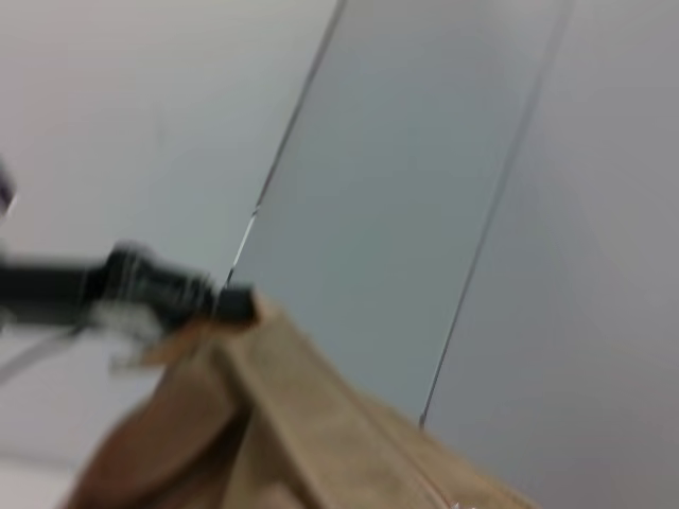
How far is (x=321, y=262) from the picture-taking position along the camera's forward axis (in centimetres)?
79.3

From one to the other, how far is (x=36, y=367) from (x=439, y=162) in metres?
0.535

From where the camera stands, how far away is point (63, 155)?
2.476 feet

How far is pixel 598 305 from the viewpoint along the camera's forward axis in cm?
63.5

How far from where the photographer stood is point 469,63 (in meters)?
0.764

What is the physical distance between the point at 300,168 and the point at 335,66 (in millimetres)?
144

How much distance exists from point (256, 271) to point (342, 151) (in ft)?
0.632

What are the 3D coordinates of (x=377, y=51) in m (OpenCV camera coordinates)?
(0.039, -0.262, 0.827)

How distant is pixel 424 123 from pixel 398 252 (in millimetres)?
162

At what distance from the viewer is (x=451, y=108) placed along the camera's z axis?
0.761 meters

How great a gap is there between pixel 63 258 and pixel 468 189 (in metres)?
0.484

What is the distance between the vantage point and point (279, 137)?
906 millimetres

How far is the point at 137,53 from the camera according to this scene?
78.1cm

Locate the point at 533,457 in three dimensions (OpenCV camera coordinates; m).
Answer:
(0.181, 0.196, 0.628)

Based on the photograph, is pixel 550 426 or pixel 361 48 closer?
pixel 550 426

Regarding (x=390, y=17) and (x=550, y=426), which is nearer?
(x=550, y=426)

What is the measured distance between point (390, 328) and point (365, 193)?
6.87 inches

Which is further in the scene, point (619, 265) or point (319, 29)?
point (319, 29)

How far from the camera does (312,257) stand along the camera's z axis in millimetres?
802

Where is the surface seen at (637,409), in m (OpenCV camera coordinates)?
(0.271, 0.144, 0.605)

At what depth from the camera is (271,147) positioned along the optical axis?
0.901 m
